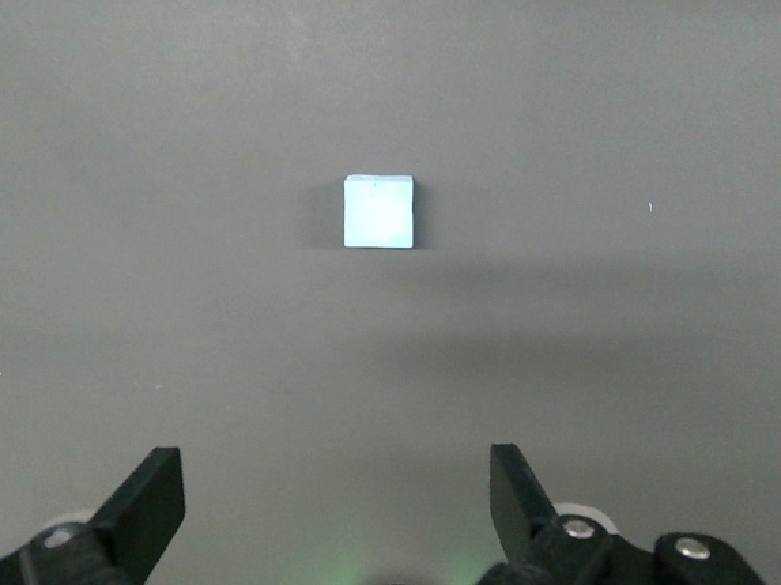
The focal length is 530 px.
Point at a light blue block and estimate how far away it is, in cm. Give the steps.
Pixel: (377, 200)
Edge pixels: (378, 176), (378, 246)
Span in the image = 246 - 176 = 70 px
Actual span ~ 6.4 cm
Distance from the camera = focal length * actual span / span in the image = 530 * 6.4 / 70 = 48.5 cm
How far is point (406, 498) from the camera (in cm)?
60.9
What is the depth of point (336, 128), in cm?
50.0
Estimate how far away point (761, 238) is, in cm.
50.6
